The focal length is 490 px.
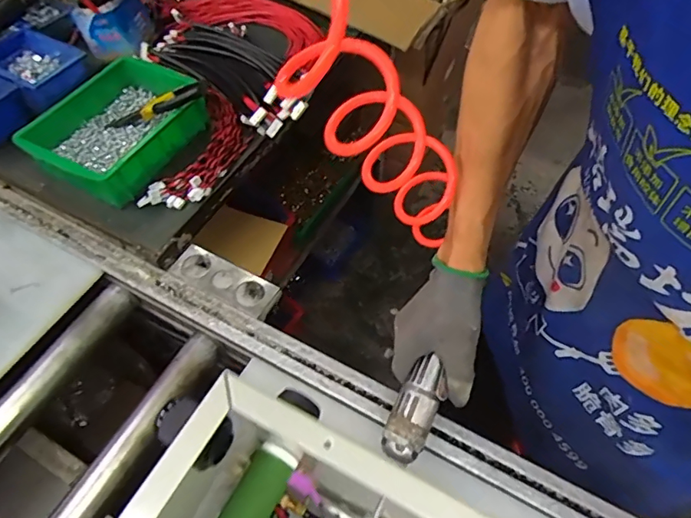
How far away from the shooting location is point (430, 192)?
67.45 inches

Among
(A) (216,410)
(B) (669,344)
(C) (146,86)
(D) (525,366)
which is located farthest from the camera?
(C) (146,86)

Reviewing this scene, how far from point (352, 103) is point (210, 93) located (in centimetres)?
50.2

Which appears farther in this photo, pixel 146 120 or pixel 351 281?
pixel 351 281

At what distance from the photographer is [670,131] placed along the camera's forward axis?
0.815 feet

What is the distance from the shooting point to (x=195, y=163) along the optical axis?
743 mm

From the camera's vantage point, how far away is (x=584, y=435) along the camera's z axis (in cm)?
53.4

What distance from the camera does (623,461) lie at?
1.624 ft

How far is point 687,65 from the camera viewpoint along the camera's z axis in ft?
0.744

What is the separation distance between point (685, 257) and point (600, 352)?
0.612ft

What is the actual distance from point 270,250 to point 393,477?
1.037 m

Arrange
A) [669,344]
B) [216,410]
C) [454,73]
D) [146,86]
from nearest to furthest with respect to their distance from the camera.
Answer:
[216,410]
[669,344]
[146,86]
[454,73]

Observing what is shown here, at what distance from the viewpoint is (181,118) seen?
737 mm

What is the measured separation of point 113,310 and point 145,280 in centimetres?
5.7

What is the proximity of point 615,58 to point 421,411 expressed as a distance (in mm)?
348

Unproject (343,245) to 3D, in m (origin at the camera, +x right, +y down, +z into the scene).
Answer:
(-0.006, -0.042, 1.535)

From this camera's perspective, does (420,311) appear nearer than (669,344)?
No

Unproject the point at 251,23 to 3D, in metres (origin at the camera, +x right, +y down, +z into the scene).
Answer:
(-0.184, -0.463, 0.965)

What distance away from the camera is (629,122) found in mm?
282

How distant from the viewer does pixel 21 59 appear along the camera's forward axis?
0.827 m

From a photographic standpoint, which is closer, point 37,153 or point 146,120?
point 37,153

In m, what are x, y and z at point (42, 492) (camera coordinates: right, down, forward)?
(-0.447, 0.344, 0.718)

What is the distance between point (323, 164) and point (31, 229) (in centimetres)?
69.7
